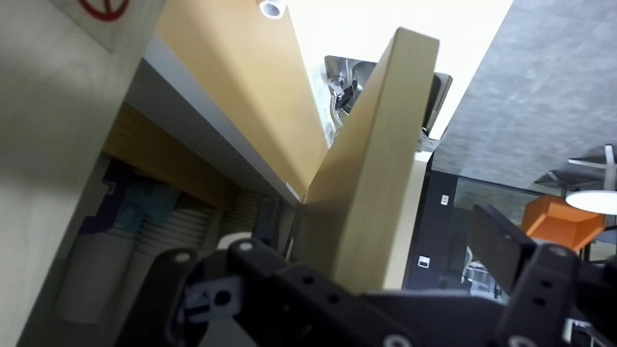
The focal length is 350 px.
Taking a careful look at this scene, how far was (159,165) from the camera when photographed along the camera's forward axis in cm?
27.8

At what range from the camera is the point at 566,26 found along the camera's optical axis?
2131mm

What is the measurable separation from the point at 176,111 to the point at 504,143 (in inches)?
164.32

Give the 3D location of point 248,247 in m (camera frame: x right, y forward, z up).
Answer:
(-0.020, 0.115, -0.024)

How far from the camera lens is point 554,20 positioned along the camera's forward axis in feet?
6.908

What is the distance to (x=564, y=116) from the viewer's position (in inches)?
119.06

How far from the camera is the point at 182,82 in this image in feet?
0.616

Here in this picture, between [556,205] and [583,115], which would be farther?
[556,205]

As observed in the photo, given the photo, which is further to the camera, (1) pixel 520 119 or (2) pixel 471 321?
(1) pixel 520 119

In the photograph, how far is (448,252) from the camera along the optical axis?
17.488ft

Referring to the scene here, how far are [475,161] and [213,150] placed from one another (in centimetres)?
467.0

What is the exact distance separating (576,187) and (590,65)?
252.0 centimetres

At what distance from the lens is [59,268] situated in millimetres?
449

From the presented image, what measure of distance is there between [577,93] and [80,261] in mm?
3298

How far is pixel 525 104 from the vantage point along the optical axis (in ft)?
9.800

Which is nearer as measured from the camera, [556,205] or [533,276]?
[533,276]

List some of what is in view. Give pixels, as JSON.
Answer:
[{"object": "cabinet door", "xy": [388, 144]}]

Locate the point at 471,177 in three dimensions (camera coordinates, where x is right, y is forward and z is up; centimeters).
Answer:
(227.0, 499.2, -2.5)
